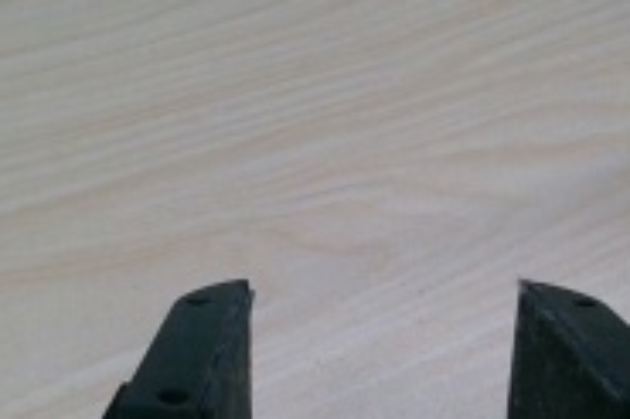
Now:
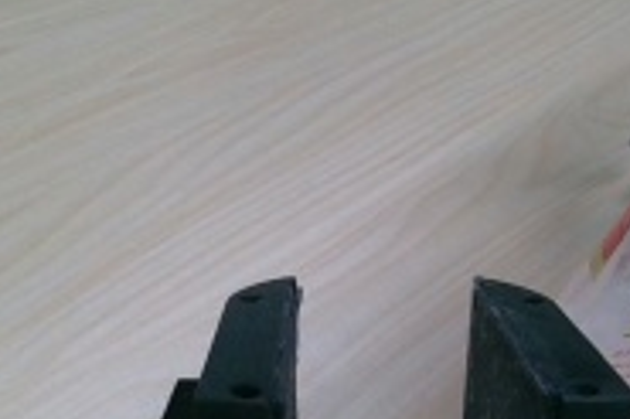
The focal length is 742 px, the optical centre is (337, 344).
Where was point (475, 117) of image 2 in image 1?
out of view
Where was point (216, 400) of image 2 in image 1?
on the gripper
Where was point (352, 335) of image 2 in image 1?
out of view
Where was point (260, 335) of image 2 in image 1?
on the gripper
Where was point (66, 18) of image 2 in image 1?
out of view
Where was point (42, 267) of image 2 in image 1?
out of view
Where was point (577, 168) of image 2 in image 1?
out of view
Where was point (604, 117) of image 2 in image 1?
out of view
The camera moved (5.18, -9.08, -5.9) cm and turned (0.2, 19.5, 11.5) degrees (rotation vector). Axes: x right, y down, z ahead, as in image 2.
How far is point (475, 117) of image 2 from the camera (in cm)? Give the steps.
In image 1: out of view, so can't triangulate
Depth by eye ≈ 41.0 cm
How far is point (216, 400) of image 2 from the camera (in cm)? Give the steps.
In image 1: it moves with the camera, so can't triangulate
Depth by eye ≈ 8.0 cm
